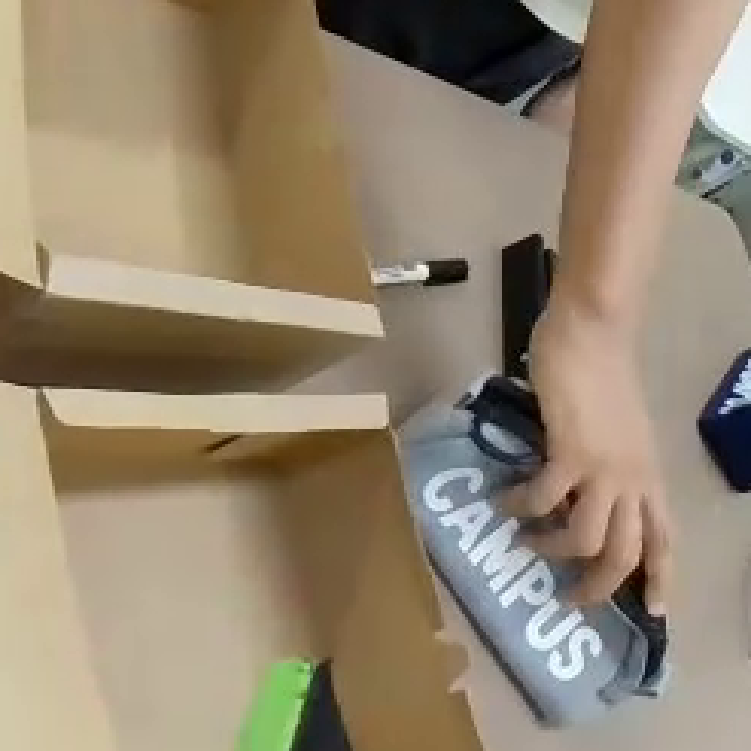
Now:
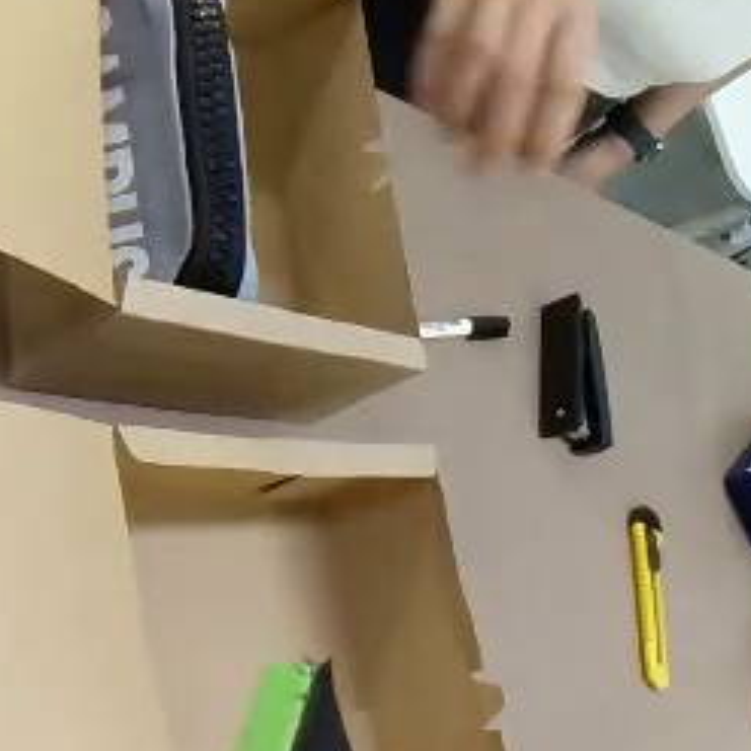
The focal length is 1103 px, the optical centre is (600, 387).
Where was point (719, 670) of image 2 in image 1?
[699, 616]
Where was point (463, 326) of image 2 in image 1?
[419, 271]
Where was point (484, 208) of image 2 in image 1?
[440, 150]
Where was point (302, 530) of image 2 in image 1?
[247, 490]
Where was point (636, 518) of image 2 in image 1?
hidden
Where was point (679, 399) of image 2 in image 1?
[649, 340]
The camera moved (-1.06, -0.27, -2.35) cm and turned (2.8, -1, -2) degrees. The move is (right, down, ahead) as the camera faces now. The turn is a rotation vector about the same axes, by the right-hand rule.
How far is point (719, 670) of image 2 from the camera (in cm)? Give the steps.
Same point in image 1: (699, 616)
Lens distortion: small
With the camera's turn undone = (699, 616) rotated by (-2.8, 1, 2) degrees = (711, 677)
Parallax in x = 711 - 719 = -8 px, too small to triangulate
Depth ≈ 88.1 cm
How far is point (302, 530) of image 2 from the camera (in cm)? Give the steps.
Same point in image 1: (247, 490)
Lens distortion: too large to triangulate
Depth ≈ 54.4 cm
